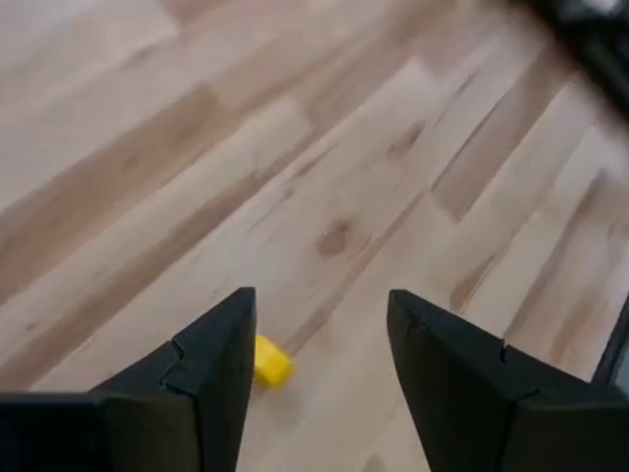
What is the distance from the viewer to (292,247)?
1.000ft

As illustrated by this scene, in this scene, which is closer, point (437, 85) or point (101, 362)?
point (101, 362)

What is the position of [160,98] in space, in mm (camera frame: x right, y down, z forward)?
(-109, -97, 294)

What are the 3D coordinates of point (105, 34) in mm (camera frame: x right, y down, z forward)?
(-148, -142, 290)

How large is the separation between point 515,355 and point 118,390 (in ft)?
0.20

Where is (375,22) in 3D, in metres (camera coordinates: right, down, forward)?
(0.057, -0.200, 0.404)

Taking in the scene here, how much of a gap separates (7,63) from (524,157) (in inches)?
17.50

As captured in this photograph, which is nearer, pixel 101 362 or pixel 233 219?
pixel 101 362

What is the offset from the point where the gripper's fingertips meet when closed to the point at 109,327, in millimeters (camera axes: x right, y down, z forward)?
(-123, 34, 131)

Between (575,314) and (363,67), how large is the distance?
0.30m

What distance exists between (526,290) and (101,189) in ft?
1.16

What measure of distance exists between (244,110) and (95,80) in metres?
0.10

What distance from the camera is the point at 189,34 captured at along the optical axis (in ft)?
1.04

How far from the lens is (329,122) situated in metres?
0.35

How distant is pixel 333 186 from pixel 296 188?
0.03m

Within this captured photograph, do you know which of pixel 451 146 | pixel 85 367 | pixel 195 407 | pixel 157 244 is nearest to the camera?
pixel 195 407

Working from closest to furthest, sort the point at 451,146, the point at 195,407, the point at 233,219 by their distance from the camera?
1. the point at 195,407
2. the point at 233,219
3. the point at 451,146

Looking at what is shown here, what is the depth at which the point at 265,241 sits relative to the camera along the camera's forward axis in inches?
11.69

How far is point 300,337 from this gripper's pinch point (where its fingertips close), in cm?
18.5

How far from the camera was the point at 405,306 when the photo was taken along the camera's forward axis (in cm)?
9.4

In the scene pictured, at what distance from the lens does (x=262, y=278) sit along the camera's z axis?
0.29m

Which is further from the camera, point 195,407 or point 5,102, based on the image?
point 5,102

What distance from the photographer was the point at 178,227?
27.4cm

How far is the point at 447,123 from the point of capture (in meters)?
0.41

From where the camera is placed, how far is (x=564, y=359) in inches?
15.04

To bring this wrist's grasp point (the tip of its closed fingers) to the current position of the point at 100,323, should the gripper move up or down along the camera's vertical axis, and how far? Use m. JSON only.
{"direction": "down", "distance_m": 0.031}

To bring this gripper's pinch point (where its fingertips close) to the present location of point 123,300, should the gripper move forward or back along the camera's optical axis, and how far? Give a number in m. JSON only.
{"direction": "forward", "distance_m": 0.138}
